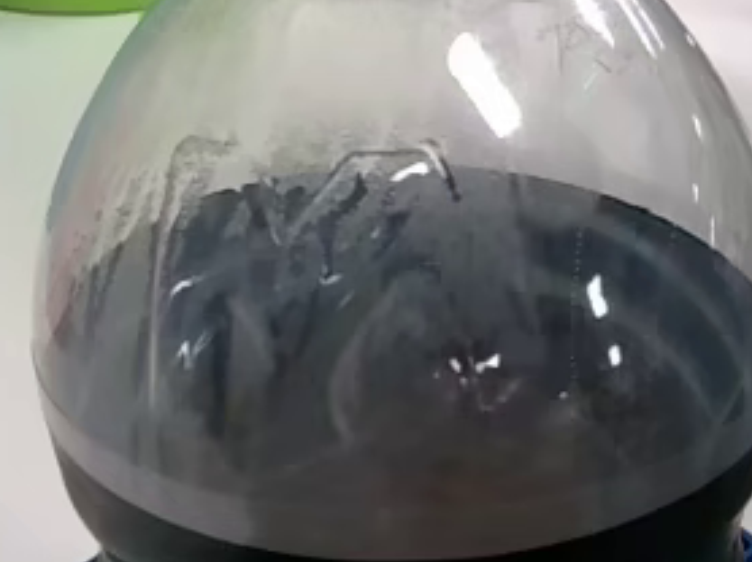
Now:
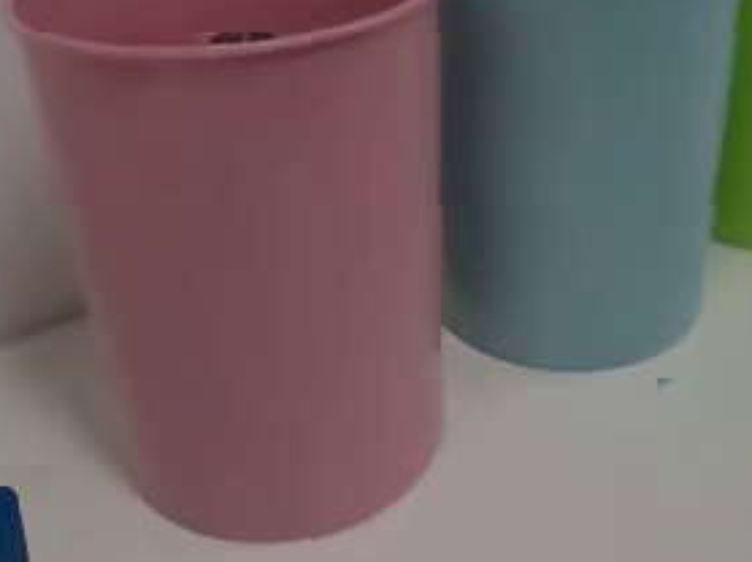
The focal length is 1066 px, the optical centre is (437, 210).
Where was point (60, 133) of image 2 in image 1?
out of view
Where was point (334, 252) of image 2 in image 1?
out of view
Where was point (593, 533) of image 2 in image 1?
out of view
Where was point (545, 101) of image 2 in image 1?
out of view
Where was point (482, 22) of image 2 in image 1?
out of view
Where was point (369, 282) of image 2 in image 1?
out of view
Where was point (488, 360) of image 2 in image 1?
out of view
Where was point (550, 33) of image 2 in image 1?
out of view
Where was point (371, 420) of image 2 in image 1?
out of view
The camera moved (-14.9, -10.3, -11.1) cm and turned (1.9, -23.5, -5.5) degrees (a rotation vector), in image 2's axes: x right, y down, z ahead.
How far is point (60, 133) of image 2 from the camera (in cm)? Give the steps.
Match in image 1: out of view, so can't triangulate
Depth by eye: about 37.4 cm
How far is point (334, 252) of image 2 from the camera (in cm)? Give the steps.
Match in image 1: out of view, so can't triangulate
Depth by eye: about 38.8 cm
